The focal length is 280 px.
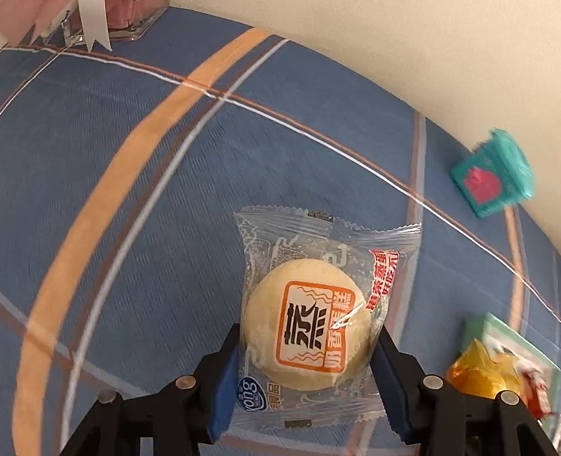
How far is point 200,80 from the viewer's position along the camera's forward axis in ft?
0.701

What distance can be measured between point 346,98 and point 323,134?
7.2 centimetres

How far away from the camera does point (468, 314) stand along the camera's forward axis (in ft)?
0.678

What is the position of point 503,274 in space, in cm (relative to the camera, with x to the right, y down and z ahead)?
(26.7, 4.8, 24.6)

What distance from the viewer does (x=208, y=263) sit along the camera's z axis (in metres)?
0.160

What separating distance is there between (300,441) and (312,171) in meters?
0.191

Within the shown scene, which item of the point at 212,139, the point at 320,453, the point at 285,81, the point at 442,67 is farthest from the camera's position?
the point at 442,67

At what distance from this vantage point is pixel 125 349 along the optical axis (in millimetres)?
127

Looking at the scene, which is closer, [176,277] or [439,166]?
[176,277]

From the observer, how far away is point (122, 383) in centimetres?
11.8

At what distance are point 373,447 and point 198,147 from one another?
253 millimetres

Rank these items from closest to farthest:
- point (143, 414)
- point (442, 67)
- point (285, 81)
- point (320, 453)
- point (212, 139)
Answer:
point (143, 414)
point (320, 453)
point (212, 139)
point (285, 81)
point (442, 67)

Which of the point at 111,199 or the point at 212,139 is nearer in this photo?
the point at 111,199

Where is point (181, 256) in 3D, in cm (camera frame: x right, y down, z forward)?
(-6.0, 1.6, 15.7)

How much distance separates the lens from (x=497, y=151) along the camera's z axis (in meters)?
0.212

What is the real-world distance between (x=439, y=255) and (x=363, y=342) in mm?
176

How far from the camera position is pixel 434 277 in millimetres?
207

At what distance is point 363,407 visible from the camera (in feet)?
0.306

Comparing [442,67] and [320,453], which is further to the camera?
[442,67]

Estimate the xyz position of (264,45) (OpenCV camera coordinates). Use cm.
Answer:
(-2.3, -20.6, 25.9)

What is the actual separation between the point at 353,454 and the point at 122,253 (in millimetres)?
203

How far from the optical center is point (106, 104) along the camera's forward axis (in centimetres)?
17.8

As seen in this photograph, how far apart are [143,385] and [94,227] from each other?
0.100 metres
